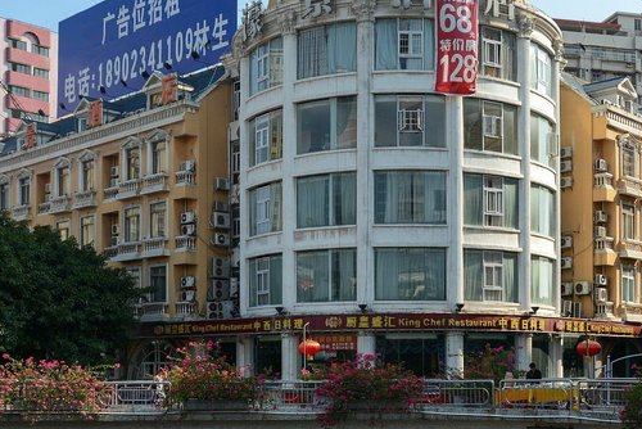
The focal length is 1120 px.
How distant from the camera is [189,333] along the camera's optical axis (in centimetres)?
5959

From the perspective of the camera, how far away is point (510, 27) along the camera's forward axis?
5413 centimetres

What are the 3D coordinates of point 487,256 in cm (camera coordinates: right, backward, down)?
(791, -5284, 198)

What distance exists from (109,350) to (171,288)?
659cm

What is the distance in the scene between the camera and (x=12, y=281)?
5059 centimetres

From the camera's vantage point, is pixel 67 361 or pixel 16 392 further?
pixel 67 361

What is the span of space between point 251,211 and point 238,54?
8819 mm

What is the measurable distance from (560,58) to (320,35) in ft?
44.3

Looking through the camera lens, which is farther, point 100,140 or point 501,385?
point 100,140

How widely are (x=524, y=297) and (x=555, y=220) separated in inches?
224

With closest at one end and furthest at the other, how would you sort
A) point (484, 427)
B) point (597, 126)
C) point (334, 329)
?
1. point (484, 427)
2. point (334, 329)
3. point (597, 126)

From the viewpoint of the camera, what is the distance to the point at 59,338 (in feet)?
174

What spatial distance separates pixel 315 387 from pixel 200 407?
391 cm

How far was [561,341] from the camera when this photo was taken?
57155 millimetres

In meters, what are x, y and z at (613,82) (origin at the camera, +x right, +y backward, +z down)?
(17.48, -66.40, -7.89)

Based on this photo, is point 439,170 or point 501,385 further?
point 439,170

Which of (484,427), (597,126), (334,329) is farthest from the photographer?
(597,126)

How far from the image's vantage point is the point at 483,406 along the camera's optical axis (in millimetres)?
35378

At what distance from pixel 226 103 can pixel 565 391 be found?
34.3m

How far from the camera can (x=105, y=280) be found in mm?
56467

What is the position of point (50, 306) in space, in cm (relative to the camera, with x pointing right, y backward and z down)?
(-1249, -5214, 425)

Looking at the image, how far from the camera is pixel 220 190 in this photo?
205 ft

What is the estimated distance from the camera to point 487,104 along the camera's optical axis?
176 feet
